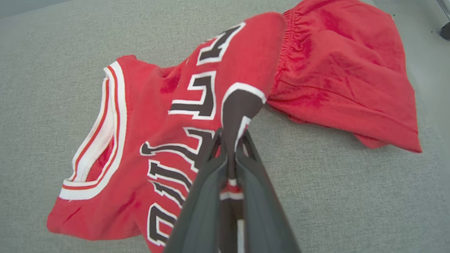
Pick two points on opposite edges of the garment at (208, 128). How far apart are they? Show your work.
Actual size: about 39.2 cm
Opposite edges: (62, 188), (402, 51)
Size in the image = sqrt((402 - 62)^2 + (188 - 51)^2) = 367 px
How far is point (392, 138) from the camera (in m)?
0.170
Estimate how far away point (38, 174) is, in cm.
21.9
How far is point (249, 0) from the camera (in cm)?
28.4
